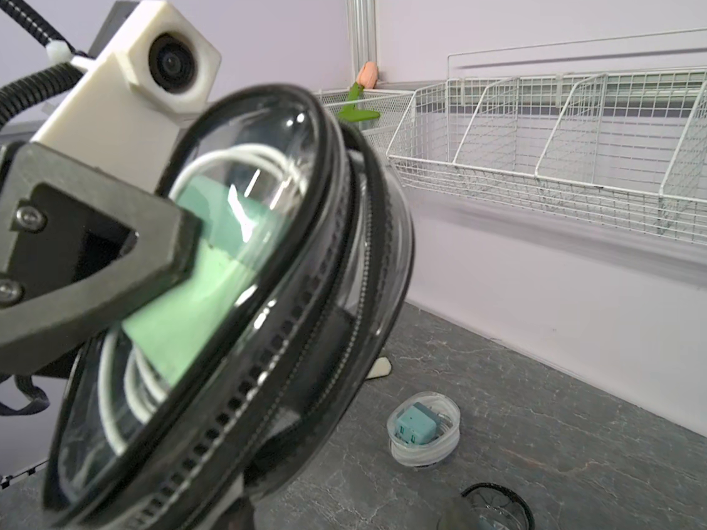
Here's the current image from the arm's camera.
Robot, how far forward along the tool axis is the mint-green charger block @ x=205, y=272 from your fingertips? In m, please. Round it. 0.02 m
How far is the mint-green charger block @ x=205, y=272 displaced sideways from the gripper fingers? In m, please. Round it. left by 0.03 m
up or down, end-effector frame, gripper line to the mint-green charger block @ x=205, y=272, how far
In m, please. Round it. up by 0.05 m
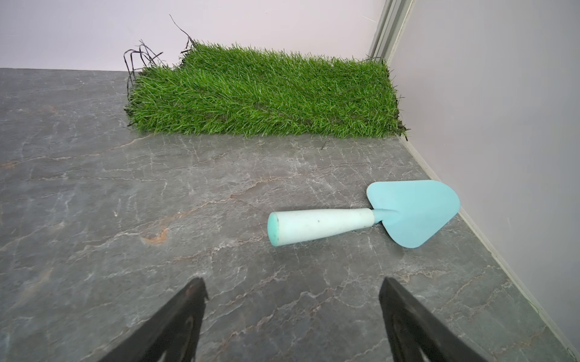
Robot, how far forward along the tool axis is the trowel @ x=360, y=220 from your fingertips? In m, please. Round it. 0.09 m
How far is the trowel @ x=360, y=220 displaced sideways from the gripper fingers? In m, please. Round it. right by 0.06 m
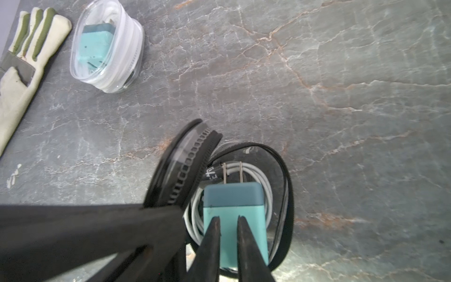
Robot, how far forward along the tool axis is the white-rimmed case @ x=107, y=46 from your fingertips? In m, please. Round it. 0.14 m
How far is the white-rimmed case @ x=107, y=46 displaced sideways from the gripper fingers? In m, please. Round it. left by 0.14 m
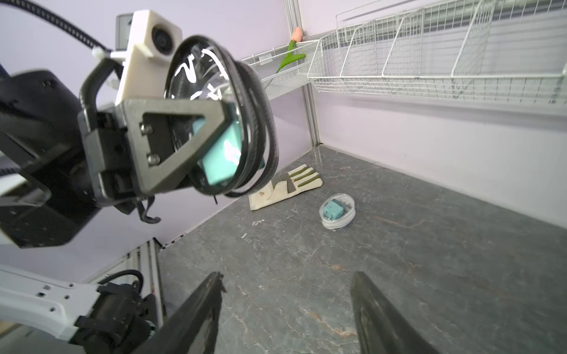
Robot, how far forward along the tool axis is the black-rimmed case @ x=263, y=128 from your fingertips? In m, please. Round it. 0.06 m
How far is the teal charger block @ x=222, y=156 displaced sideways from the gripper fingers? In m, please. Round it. left by 0.04 m
